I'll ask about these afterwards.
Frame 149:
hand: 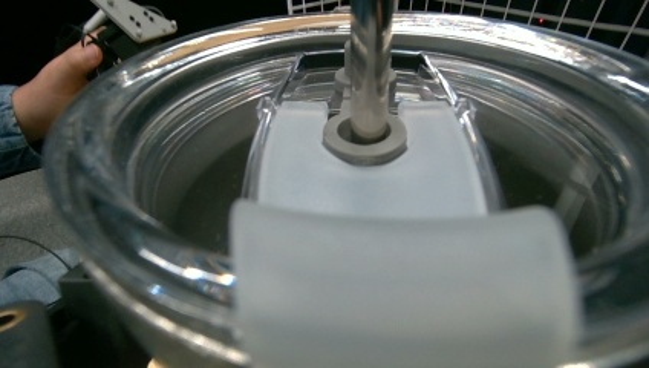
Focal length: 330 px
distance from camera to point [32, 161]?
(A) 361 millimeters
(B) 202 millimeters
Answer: A
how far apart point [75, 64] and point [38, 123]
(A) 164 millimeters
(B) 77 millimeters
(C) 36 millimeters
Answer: B
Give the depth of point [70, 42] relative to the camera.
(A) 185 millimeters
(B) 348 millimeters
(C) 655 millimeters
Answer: B
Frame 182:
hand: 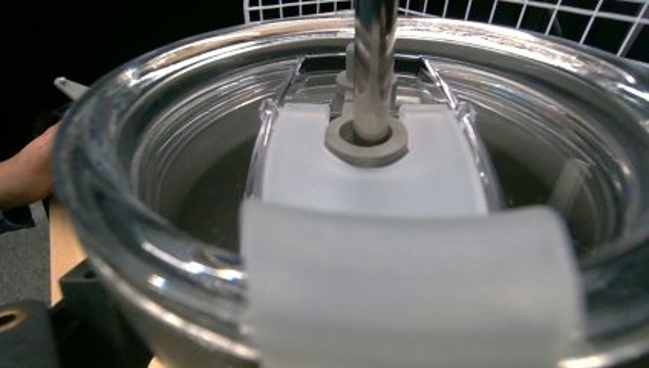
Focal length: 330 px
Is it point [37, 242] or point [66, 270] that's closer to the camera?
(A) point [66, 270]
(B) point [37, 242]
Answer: A
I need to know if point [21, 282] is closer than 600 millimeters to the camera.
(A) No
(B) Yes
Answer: A
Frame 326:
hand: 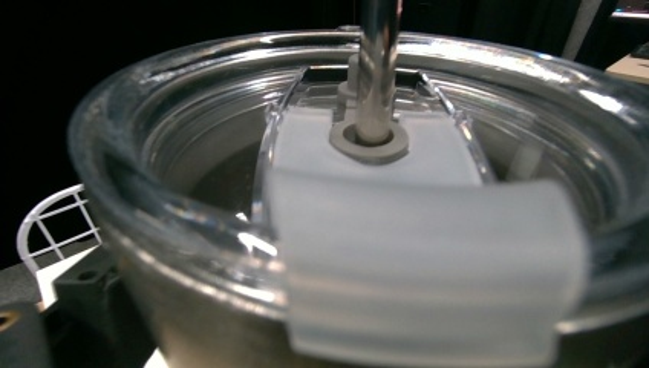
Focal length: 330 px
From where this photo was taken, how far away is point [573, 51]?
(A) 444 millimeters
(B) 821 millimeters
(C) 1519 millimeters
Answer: C
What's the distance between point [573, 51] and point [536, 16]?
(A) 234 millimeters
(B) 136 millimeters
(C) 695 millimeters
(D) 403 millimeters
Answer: A
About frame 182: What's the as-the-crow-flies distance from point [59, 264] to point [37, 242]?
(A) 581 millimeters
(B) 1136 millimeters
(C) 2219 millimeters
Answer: B
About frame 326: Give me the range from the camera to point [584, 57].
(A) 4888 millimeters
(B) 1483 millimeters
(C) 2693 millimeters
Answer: B
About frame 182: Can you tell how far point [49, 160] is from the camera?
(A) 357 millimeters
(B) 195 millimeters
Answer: A
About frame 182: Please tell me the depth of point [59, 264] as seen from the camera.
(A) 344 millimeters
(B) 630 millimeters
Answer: A
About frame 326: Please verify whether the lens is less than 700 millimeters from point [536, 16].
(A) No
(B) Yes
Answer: A
